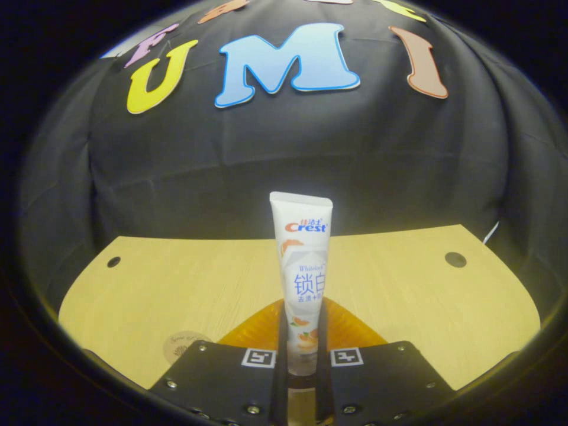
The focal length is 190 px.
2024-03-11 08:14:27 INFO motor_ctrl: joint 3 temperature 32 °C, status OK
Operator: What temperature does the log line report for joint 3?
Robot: The log reports 32 °C for joint 3.
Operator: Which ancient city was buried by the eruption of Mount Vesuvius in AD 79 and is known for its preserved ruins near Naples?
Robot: Pompeii
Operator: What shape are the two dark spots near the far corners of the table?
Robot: They are round.
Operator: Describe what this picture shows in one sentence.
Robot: A fisheye view shows a tube of Crest toothpaste standing upright between a gripper's jaws over a light wooden table, with colourful letters on a dark cloth behind it.
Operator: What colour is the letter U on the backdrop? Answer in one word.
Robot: Yellow
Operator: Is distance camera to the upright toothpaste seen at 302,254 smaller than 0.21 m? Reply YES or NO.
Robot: YES
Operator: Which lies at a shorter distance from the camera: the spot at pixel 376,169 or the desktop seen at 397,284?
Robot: desktop seen at 397,284
